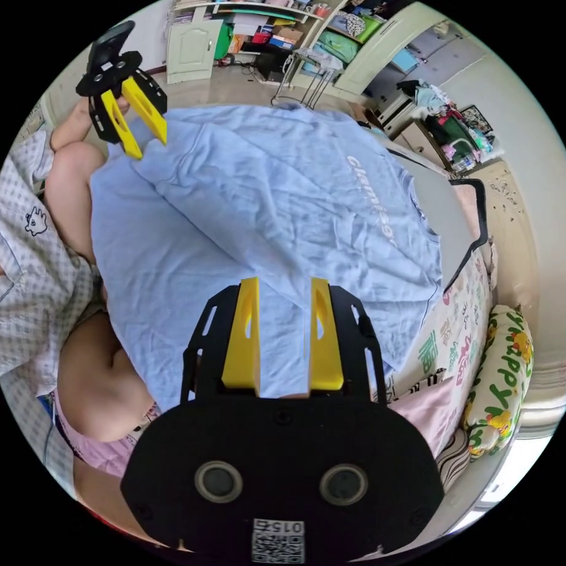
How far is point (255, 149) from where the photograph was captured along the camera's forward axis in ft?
0.70

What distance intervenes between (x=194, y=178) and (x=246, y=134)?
0.386ft

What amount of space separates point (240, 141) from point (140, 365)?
332 millimetres

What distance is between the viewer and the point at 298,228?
22.5cm

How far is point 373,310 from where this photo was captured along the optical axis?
0.25m

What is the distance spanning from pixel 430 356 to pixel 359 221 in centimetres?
40.0

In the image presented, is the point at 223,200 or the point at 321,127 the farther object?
the point at 321,127

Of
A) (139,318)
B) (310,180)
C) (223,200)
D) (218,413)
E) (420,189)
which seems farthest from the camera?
(420,189)

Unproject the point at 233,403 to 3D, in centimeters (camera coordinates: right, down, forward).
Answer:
(-1.6, 3.9, 4.7)

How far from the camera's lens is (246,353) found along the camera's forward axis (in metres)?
0.07

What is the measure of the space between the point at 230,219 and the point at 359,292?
0.21 metres

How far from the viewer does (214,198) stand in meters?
0.19

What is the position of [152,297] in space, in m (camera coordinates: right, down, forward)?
(-0.145, 0.016, 0.160)

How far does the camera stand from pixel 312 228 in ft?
0.76

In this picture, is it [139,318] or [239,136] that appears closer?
[139,318]

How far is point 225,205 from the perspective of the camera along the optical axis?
19.4 cm

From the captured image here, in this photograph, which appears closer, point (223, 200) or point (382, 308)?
point (223, 200)

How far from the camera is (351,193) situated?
10.82 inches

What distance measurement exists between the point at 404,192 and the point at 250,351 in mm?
507

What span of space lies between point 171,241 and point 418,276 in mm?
448

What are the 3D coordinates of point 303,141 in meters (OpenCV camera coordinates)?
(0.037, -0.262, 0.255)

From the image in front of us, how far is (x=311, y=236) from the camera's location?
22.9 cm

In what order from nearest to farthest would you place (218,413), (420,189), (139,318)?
(218,413), (139,318), (420,189)
